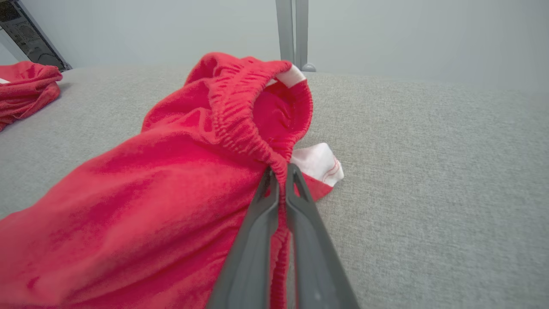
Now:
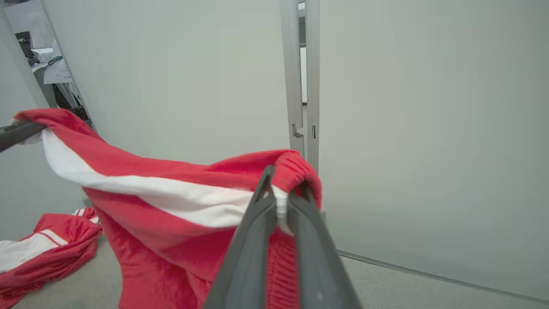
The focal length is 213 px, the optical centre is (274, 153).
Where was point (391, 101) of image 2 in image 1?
out of view
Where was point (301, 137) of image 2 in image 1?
out of view
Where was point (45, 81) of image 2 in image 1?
out of view
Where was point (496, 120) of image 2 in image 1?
out of view
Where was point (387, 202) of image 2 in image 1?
[403, 37]
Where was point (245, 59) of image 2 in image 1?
out of view
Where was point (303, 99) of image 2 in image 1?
out of view
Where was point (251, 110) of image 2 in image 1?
out of view
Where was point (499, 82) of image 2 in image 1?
out of view
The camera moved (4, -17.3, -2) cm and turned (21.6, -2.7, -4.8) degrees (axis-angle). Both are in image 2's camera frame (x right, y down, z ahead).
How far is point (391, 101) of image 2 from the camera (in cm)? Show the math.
In image 1: out of view, so can't triangulate
Estimated depth ≈ 44.3 cm
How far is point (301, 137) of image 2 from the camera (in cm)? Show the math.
In image 1: out of view, so can't triangulate
Estimated depth ≈ 55.8 cm
